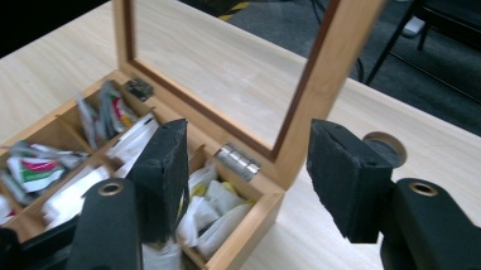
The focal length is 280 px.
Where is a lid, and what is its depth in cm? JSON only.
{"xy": [256, 91], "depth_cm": 21.0}
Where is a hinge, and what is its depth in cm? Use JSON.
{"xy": [236, 160], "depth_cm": 23.5}
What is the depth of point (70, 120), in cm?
28.3
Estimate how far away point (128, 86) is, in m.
0.296
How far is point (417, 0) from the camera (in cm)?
91.6
